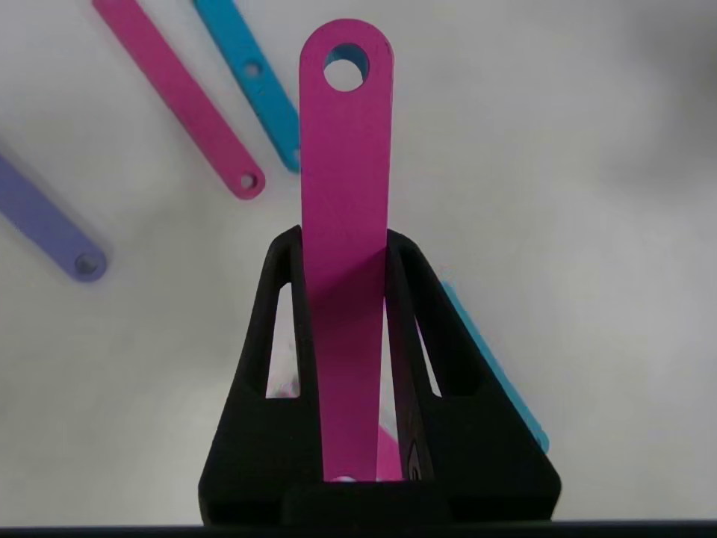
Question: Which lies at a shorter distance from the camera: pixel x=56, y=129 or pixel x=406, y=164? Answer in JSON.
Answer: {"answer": "pixel x=56, y=129"}

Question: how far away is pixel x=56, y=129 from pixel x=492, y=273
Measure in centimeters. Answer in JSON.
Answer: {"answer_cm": 25}

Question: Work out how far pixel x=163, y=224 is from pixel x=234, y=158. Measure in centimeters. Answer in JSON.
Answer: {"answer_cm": 5}

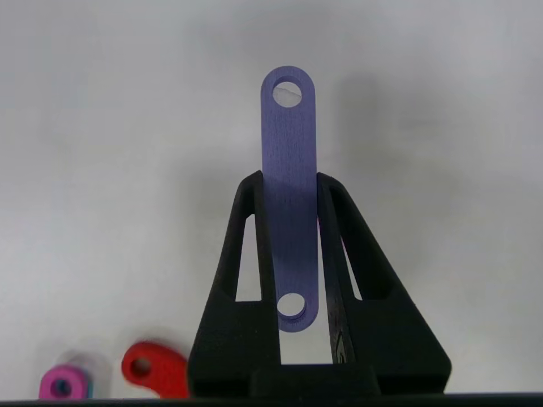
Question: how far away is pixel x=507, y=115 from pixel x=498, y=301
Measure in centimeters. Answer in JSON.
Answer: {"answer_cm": 9}

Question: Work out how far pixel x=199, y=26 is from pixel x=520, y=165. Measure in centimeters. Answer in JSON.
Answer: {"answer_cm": 16}

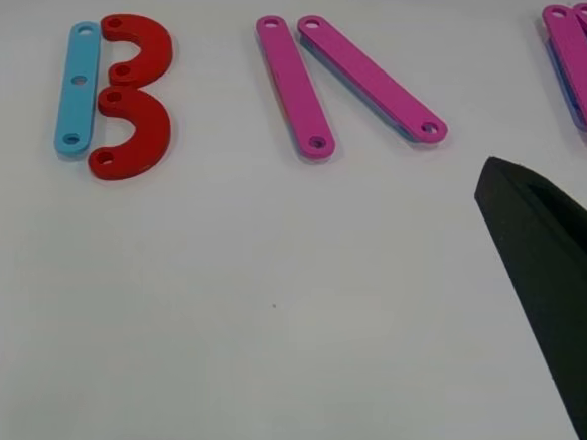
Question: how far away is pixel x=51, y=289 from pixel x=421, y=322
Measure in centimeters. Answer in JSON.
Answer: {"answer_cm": 17}

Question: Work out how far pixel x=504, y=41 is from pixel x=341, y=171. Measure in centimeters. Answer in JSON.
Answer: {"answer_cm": 16}

